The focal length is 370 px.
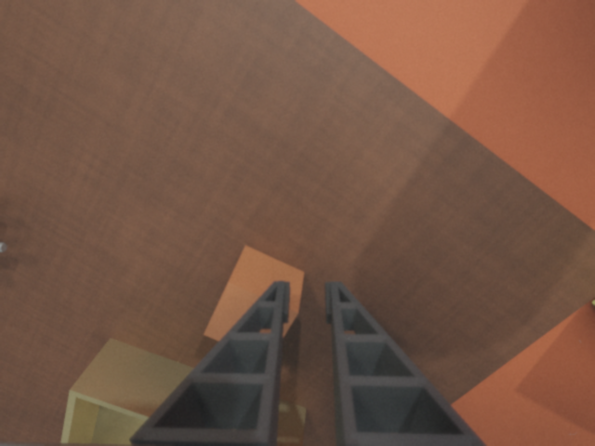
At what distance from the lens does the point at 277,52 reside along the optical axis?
0.439 ft

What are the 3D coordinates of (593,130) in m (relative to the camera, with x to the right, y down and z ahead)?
(0.108, -0.034, 0.136)

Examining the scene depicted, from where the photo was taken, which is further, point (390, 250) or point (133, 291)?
point (133, 291)

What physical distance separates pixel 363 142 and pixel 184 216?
0.272 ft

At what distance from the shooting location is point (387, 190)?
15.2cm

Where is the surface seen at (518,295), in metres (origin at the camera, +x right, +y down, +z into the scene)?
(0.098, 0.032, 0.166)

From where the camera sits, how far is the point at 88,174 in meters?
0.161

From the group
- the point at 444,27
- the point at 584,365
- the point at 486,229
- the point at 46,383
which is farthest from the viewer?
the point at 46,383

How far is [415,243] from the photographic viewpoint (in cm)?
16.0

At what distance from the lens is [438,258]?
0.162m

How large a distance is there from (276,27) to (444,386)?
0.184m

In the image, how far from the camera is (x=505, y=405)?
0.196 m

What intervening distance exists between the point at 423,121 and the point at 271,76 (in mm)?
59

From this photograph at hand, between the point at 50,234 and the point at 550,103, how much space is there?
216mm

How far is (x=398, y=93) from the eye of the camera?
13.6cm

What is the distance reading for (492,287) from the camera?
0.166 meters

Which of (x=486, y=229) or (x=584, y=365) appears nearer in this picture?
(x=486, y=229)
